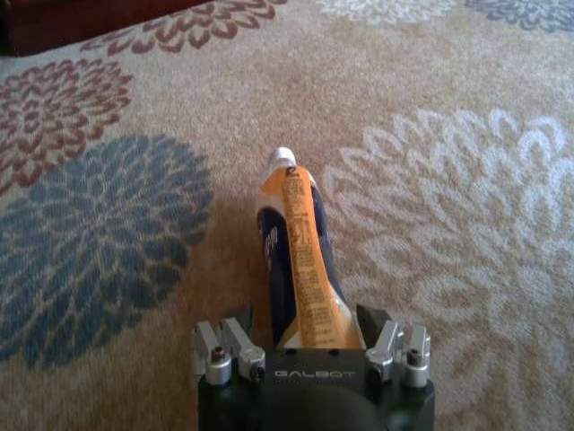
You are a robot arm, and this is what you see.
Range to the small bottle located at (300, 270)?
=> 20.0 centimeters
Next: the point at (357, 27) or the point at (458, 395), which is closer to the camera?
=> the point at (458, 395)
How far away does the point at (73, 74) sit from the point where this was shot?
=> 51.5 centimeters
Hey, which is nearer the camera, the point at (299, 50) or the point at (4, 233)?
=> the point at (4, 233)
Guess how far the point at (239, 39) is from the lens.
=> 55.9 centimeters
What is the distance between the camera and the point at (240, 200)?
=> 32.6 centimeters
